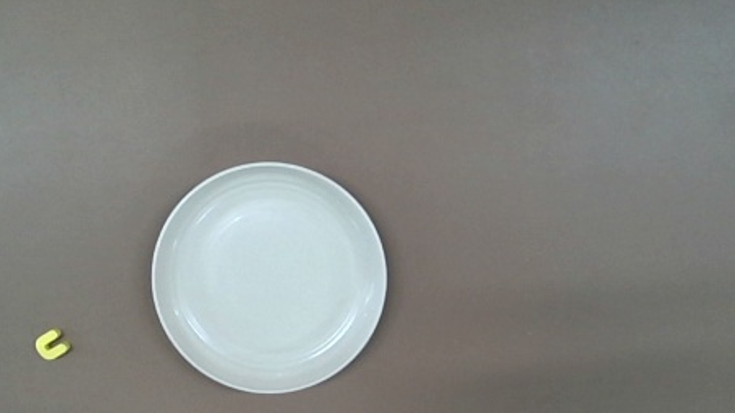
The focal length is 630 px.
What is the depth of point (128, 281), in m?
0.560
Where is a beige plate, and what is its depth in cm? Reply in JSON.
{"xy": [270, 275], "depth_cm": 55.5}
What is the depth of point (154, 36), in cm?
52.6
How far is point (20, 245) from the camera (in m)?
0.553
